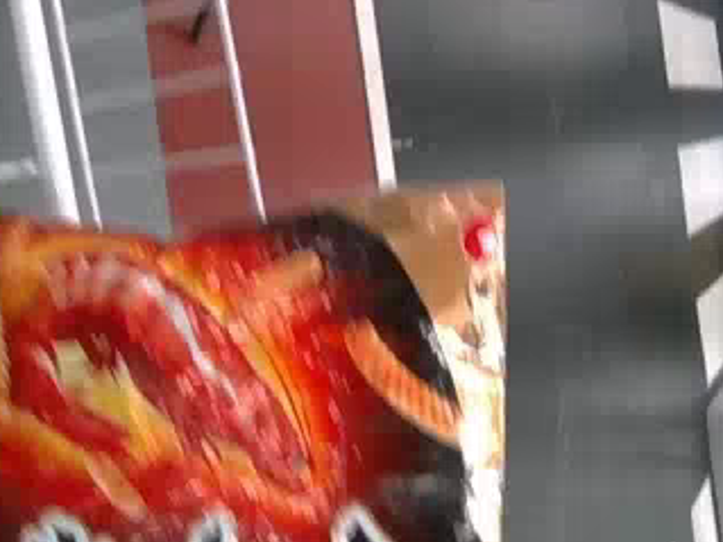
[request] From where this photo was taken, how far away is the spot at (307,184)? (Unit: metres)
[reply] roughly 2.25 meters
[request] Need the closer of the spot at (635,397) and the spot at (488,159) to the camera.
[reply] the spot at (488,159)
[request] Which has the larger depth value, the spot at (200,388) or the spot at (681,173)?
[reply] the spot at (681,173)
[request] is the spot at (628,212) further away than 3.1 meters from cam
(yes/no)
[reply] yes
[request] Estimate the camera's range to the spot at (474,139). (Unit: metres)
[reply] roughly 3.15 meters
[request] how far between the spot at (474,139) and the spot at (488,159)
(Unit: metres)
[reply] roughly 0.12 meters
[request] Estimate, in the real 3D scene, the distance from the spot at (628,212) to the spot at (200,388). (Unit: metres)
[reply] roughly 4.59 meters
